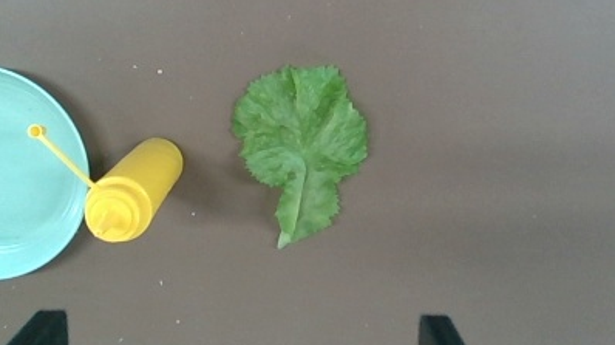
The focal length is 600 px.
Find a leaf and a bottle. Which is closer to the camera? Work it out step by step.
Leaf: at (300, 127), depth ≈ 53.8 cm
Bottle: at (124, 200), depth ≈ 40.4 cm
Depths: 40.4 < 53.8
Closer to the camera: bottle
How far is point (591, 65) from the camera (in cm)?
54.0
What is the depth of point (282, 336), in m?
0.581
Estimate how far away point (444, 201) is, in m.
0.560
